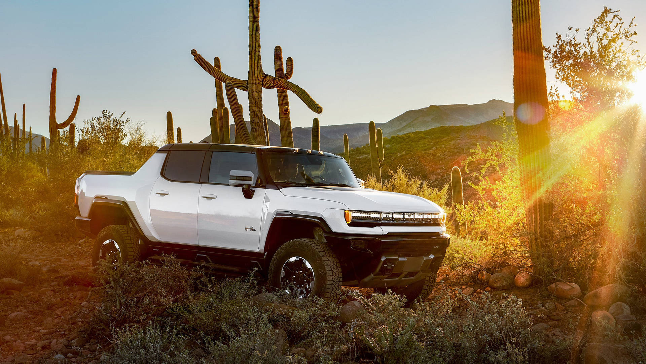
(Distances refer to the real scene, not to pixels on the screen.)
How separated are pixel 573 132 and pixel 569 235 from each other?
8.92ft

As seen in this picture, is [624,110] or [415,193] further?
[415,193]

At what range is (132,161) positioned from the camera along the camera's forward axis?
1730cm

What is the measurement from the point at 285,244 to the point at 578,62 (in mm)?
8100

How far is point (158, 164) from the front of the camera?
7352 mm

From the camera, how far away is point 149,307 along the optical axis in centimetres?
536

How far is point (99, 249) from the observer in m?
7.62

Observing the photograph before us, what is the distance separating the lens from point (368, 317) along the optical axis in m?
4.77

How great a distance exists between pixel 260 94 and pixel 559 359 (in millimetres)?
11608

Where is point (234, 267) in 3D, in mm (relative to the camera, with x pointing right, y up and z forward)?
(-1078, -1046, 6312)

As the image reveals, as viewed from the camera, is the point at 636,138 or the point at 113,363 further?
the point at 636,138

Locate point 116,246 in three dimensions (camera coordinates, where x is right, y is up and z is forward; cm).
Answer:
(-295, -93, 739)

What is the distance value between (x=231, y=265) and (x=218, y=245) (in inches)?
11.8

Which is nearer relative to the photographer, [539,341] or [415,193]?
[539,341]

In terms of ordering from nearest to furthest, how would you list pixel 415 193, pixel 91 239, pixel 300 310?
pixel 300 310 → pixel 91 239 → pixel 415 193

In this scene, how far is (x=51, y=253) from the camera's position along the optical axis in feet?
38.0

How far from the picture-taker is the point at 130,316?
521cm

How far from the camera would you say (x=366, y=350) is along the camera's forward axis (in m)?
4.40

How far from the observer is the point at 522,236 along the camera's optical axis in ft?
25.8

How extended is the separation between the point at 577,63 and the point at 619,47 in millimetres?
820

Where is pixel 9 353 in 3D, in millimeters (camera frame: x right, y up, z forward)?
(-2872, -1568, 4738)

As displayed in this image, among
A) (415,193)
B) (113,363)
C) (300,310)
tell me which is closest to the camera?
(113,363)

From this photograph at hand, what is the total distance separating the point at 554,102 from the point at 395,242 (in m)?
7.39
